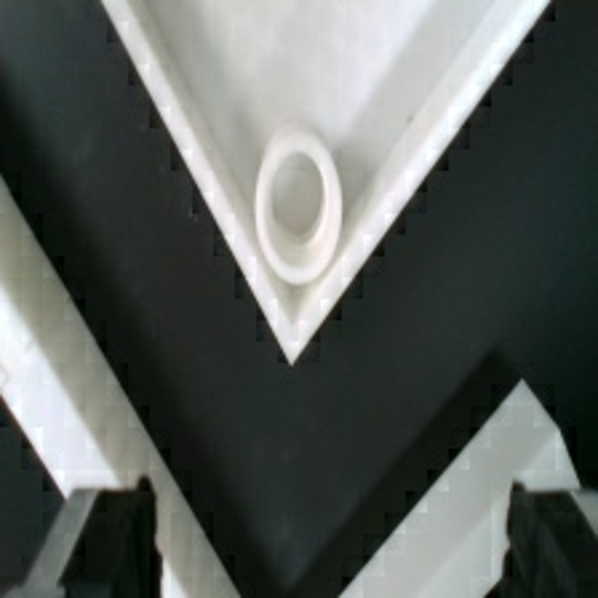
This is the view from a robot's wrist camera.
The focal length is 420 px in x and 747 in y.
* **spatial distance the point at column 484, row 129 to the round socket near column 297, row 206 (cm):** 8.2
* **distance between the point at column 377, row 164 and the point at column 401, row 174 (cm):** 2.5
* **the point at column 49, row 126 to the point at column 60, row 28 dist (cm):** 2.3
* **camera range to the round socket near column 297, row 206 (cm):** 18.1
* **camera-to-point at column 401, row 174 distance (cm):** 15.7
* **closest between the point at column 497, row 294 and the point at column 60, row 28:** point at column 60, row 28
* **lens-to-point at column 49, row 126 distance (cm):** 17.4
